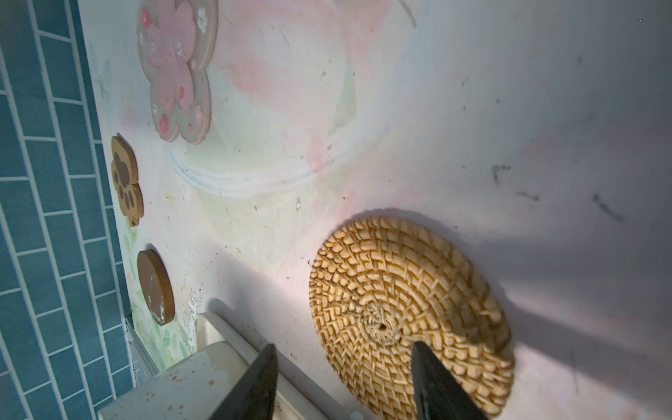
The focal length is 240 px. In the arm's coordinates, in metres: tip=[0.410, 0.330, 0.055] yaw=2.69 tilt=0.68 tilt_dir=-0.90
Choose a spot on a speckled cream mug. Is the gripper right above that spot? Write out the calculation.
Speckled cream mug: pixel (175, 393)
Going straight down, the gripper lands at: (381, 310)
Offset right in the image ≈ -0.130 m
Offset up in the image ≈ -0.080 m
Image right, in the arm's axes = (cos(yaw), sin(yaw)) = (cos(2.69), sin(2.69)) = (-0.900, 0.436)
Image up, in the arm's axes = (-sin(yaw), cos(yaw)) = (-0.436, -0.900)
Move = offset right · image right + offset up · image up = -0.130 · (-0.900, 0.436) + (-0.080) · (-0.436, -0.900) = (0.152, 0.015) m
New position = tip + move = (0.410, 0.330) + (0.152, 0.015) = (0.562, 0.345) m
Length of the move = √(0.152² + 0.015²) = 0.153 m
Lined up (within 0.02 m)? 0.153 ≥ 0.02, so no
